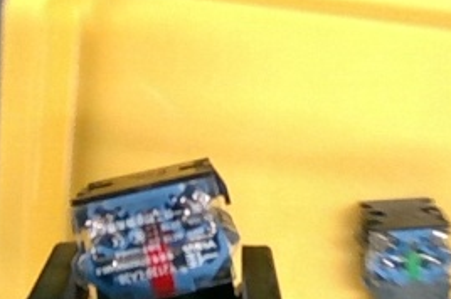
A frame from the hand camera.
the blue terminal block at (x=155, y=230) real width = 4 cm
the yellow tray at (x=334, y=84) camera depth = 28 cm
est. distance the blue terminal block at (x=155, y=230) to the yellow tray at (x=334, y=84) = 15 cm
the blue terminal block at (x=155, y=230) camera range = 15 cm
